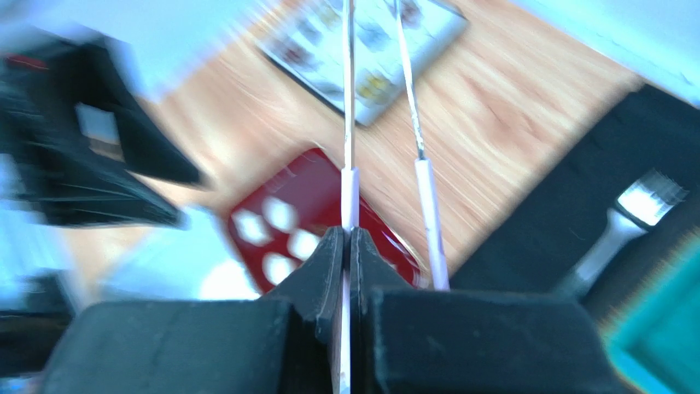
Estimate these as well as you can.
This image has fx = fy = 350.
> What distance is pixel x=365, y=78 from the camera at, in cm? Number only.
48.1
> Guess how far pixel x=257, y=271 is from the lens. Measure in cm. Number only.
43.1
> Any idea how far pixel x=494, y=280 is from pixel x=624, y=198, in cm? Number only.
15.9
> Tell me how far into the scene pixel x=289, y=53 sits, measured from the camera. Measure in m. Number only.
0.523
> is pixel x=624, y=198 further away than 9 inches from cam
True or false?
true
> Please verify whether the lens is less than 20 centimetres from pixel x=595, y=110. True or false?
false
